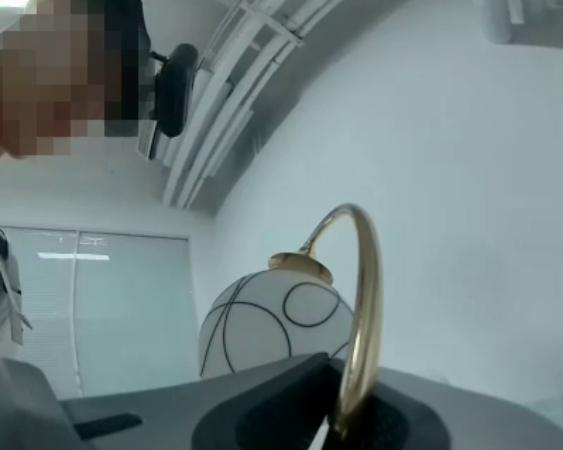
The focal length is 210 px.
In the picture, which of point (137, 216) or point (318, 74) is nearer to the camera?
point (318, 74)

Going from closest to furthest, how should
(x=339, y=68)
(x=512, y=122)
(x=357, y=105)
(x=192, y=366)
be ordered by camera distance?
1. (x=512, y=122)
2. (x=357, y=105)
3. (x=339, y=68)
4. (x=192, y=366)

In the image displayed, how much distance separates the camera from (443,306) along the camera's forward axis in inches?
22.87

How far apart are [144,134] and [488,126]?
2342 millimetres

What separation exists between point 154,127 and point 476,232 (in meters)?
2.216

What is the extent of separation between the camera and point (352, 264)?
0.944m

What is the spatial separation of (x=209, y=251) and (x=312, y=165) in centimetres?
158.6

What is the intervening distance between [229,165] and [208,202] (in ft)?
1.819

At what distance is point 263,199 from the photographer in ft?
5.538

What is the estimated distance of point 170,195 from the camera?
2.255m

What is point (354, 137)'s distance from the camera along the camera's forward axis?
1.051 metres

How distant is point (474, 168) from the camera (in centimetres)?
56.7

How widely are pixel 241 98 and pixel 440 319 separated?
5.942 feet

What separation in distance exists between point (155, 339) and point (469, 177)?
8.008 feet

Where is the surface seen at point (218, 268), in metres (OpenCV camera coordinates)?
(-0.687, 0.454, 2.269)

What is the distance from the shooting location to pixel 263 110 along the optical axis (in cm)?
198.3

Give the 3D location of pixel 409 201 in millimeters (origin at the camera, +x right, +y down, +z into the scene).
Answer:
(512, -109, 762)

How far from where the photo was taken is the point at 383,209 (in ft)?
2.818

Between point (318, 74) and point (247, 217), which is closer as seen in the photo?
point (318, 74)

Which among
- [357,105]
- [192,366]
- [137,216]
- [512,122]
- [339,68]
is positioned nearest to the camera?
[512,122]

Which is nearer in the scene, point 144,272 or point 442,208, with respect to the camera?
point 442,208

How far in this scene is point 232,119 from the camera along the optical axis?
1665mm

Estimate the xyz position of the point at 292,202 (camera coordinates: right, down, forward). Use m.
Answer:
(0.070, -0.147, 1.384)
